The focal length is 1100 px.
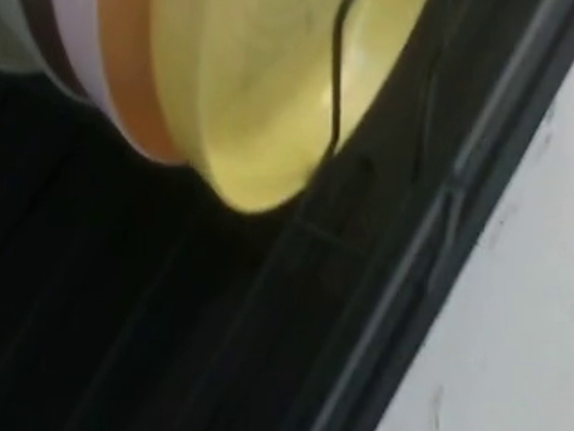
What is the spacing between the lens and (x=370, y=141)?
36.5cm

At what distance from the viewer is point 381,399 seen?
350mm

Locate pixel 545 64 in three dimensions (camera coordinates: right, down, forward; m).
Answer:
(0.087, -0.051, 0.379)

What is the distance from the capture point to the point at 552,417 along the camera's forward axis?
1.170 ft

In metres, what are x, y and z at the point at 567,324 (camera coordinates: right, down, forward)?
(0.093, 0.036, 0.367)

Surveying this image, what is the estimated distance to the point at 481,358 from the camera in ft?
1.20

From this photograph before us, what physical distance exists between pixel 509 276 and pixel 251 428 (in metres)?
0.10

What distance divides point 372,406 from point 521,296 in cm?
6.6

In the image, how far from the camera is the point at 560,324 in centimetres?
36.7

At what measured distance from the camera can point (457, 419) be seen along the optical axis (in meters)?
0.36

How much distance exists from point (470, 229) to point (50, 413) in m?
0.15

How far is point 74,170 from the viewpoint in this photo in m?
0.38

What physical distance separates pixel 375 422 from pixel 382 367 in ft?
0.06

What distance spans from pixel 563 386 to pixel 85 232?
0.17 m

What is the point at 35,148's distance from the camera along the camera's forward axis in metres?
0.38

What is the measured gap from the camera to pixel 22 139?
1.261ft

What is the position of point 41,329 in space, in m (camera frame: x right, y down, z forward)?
(-0.080, 0.037, 0.361)

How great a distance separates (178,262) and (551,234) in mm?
127
